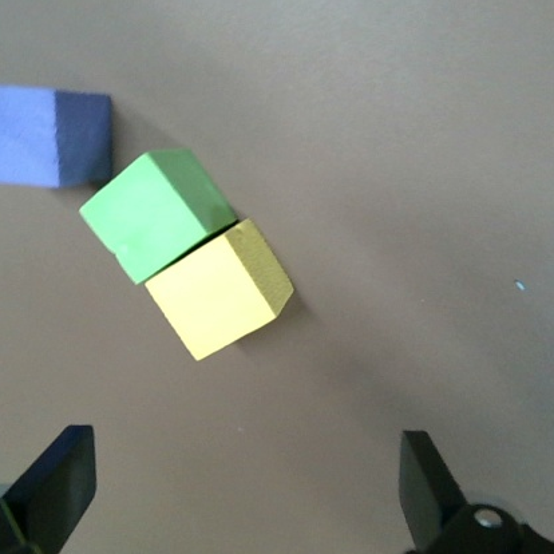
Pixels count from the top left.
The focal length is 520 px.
### If a robot that mixes up left and right were told to grab the one on the left in this view, which of the small matte yellow cube located at (217, 288) or the dark blue cube located at (40, 134) would it grab?
the small matte yellow cube

### Looking from the camera, on which side of the green cube located at (157, 213) would you find the dark blue cube located at (40, 134), right or left?
left

